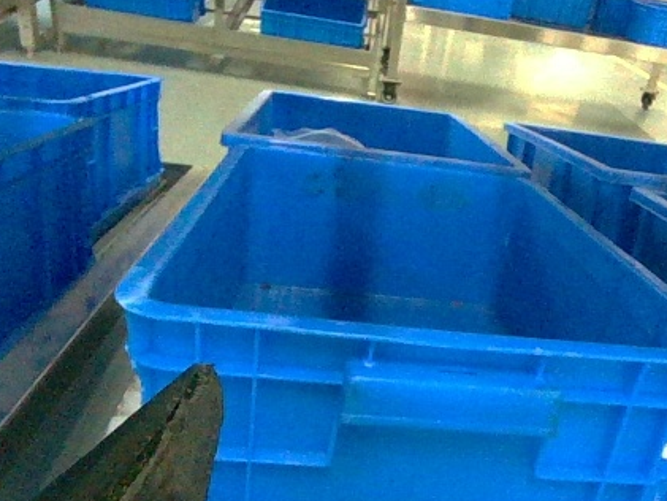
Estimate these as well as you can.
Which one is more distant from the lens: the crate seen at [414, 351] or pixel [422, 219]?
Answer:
pixel [422, 219]
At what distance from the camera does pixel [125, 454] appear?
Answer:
0.079m
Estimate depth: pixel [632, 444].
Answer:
0.313m
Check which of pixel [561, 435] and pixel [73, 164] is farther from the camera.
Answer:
pixel [73, 164]
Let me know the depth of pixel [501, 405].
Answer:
0.288m
